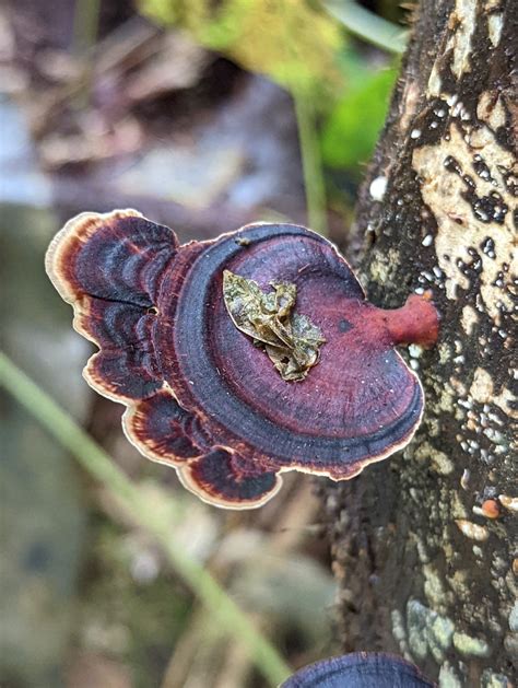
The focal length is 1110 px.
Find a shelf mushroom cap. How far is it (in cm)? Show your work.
Location: (223, 364)
Edges: (46, 266), (413, 430)
Size in the image = √((413 - 46)² + (430 - 266)²) = 402 px
Physical size ≈ 7.0 cm
Distance from the camera = focal length · physical size / size in the image = 1110 · 7.0 / 402 = 19.3 cm
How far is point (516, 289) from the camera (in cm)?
18.9
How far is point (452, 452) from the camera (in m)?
0.206
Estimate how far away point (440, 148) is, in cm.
19.5
